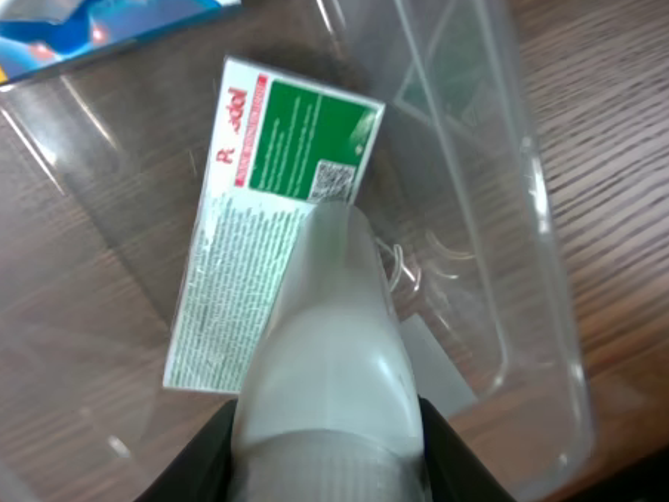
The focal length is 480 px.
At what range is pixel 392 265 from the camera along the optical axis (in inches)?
8.23

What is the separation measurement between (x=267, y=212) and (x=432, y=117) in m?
0.078

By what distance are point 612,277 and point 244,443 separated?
0.723 feet

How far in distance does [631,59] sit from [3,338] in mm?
278

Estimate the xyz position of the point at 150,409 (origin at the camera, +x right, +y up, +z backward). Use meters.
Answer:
(-0.084, -0.072, -0.217)

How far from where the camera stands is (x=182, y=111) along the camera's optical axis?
0.171 meters

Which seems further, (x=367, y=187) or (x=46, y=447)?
(x=46, y=447)

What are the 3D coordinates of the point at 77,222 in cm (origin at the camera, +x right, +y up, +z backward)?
(-9.7, 1.1, -18.0)

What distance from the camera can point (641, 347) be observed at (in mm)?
257

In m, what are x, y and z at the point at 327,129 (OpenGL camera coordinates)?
(-0.002, 0.038, -0.150)

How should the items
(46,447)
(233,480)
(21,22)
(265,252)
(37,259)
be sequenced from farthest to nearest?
(46,447), (37,259), (265,252), (21,22), (233,480)

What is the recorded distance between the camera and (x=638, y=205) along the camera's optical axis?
222mm

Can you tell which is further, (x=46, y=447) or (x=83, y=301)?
(x=46, y=447)

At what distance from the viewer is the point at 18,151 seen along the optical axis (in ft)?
0.547

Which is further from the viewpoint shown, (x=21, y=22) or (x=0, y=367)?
(x=0, y=367)

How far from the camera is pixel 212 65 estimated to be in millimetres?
167

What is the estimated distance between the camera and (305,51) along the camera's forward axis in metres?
0.171

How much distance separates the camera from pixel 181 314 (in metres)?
0.165

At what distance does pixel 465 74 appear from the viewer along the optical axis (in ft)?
0.605

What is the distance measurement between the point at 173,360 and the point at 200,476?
0.117 metres

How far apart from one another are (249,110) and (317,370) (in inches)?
3.79

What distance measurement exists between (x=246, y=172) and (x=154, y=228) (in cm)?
5.7

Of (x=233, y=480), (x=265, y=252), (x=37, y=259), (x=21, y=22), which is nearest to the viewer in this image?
(x=233, y=480)
